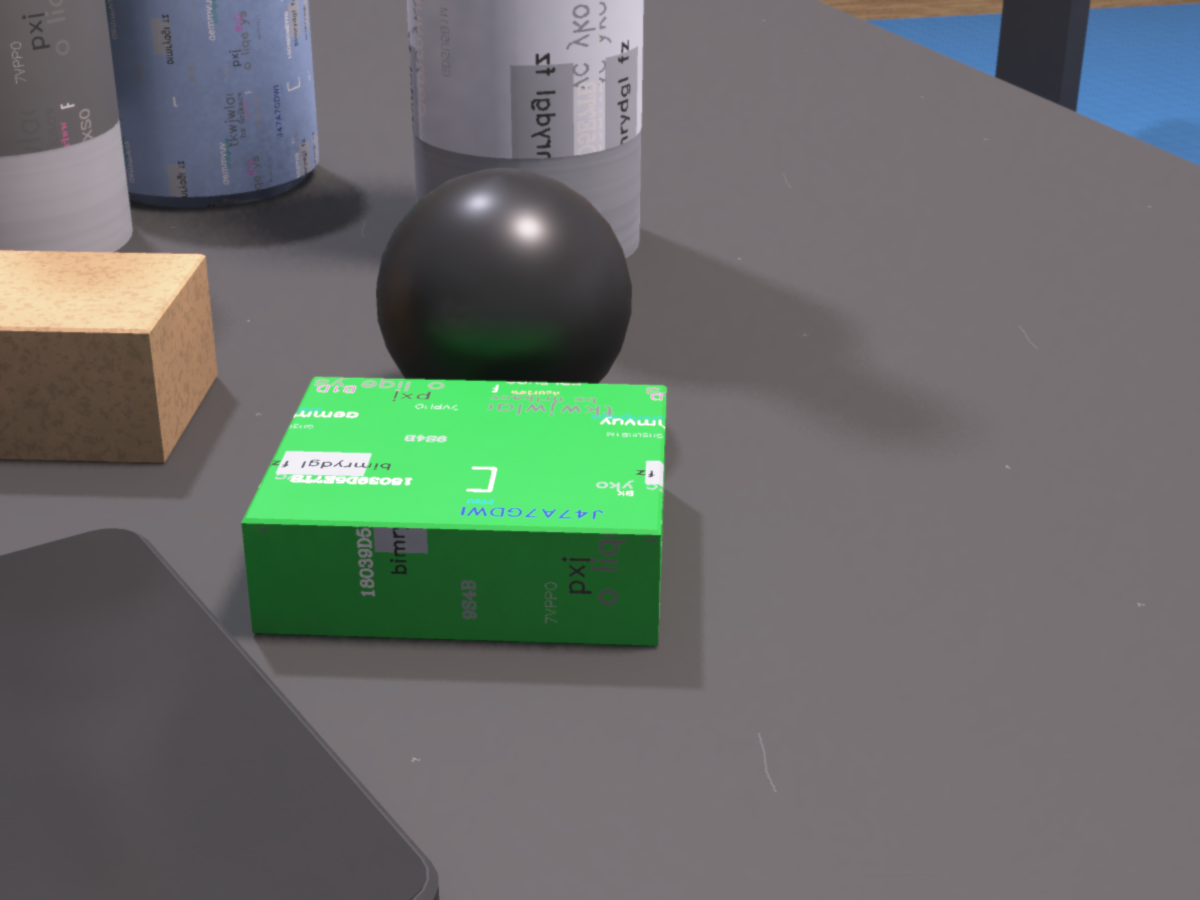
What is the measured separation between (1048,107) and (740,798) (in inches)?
20.13

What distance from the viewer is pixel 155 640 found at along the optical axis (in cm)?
34.7

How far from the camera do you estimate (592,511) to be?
0.355 metres

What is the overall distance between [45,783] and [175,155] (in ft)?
1.132

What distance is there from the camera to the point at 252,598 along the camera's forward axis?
35.9 cm

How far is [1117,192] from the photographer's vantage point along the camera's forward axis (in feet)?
2.101

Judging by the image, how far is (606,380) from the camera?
0.484m

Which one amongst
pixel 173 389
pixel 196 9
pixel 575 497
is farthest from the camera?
pixel 196 9

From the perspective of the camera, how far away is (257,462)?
43.7 centimetres

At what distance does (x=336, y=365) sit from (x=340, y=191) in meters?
0.163

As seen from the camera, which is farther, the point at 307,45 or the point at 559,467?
the point at 307,45

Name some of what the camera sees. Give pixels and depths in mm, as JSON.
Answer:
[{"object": "box", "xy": [463, 513], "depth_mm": 354}]

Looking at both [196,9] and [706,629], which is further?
[196,9]

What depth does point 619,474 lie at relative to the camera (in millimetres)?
370

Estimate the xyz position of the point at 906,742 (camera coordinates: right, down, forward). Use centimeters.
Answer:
(5.9, 5.6, 33.1)

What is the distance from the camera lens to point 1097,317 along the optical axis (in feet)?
1.733

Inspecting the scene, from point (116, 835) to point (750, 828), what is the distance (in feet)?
0.362

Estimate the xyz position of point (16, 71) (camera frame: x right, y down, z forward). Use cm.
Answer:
(-18.0, -11.7, 53.0)
